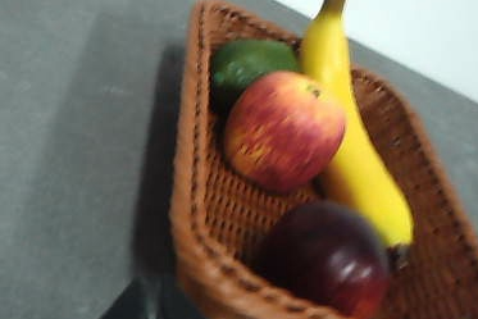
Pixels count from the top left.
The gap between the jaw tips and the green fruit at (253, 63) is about 29.8cm.
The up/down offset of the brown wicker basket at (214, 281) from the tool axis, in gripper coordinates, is 5.5cm down.
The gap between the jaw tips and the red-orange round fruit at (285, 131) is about 23.5cm.
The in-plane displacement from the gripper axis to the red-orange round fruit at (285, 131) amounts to 7.6cm to the right and 3.6cm down.
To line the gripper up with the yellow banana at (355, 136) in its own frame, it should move 13.9cm to the right and 5.8cm down.
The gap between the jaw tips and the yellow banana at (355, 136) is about 31.5cm.
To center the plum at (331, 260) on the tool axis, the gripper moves 8.1cm to the right and 6.9cm down.
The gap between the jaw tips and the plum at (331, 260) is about 16.8cm.
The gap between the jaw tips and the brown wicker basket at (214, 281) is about 10.8cm.
